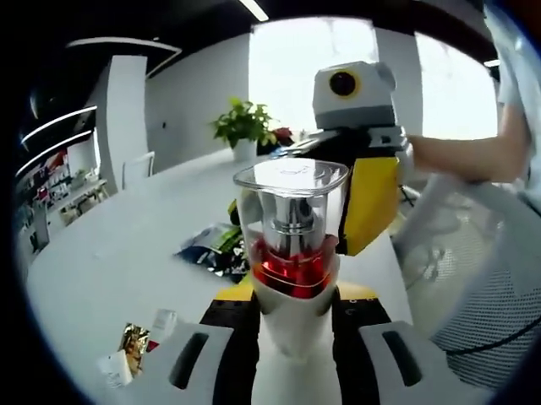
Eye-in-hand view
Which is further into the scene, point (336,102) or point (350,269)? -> point (350,269)
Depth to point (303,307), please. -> 7.6 centimetres
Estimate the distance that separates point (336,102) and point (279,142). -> 126.1 centimetres
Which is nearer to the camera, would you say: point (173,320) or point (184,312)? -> point (173,320)
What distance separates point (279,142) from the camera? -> 131.9 centimetres
